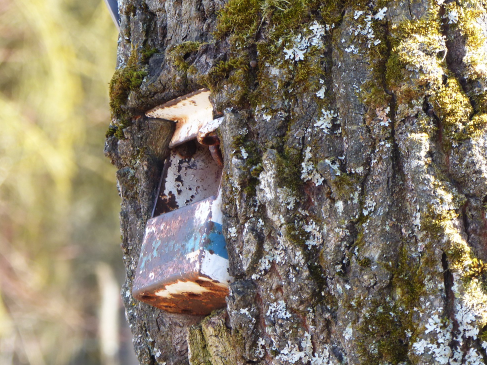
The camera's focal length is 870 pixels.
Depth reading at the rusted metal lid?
55.8cm

